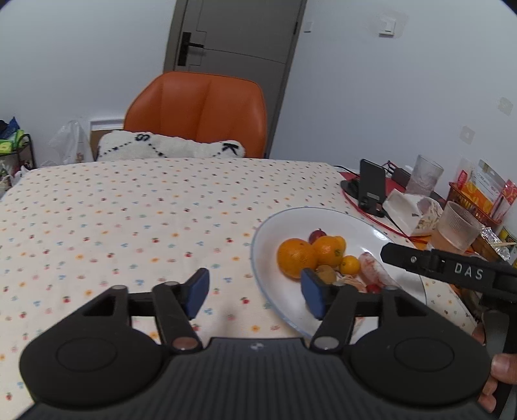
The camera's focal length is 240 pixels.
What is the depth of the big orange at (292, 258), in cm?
24.6
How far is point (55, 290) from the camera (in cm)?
16.8
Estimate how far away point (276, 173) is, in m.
0.49
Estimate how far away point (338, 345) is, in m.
0.06
